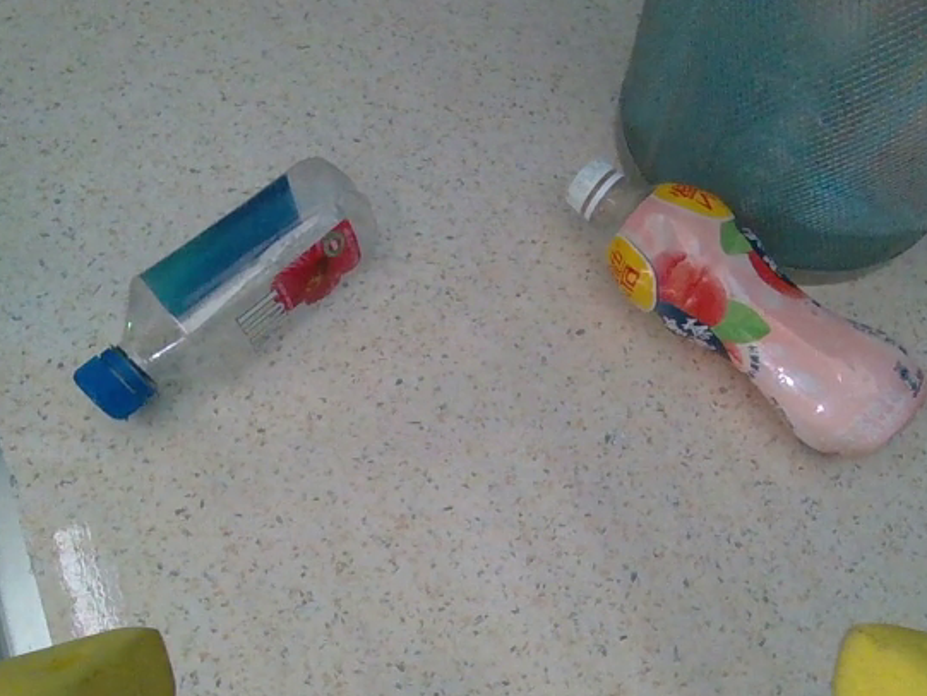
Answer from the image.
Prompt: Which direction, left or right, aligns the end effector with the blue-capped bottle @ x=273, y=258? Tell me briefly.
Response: Should be left.

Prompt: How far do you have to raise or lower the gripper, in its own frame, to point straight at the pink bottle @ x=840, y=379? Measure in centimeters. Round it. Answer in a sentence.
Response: The gripper should go 6 cm down.

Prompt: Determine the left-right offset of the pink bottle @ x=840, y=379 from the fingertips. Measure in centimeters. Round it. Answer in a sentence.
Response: It's 16 cm to the right.

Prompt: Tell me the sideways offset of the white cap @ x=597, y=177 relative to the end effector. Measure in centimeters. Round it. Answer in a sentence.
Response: I'd say 5 cm to the right.

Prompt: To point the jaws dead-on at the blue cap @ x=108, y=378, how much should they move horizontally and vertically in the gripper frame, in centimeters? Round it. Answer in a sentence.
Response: It's 18 cm to the left and 5 cm down.

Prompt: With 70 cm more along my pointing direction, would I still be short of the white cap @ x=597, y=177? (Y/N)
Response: N

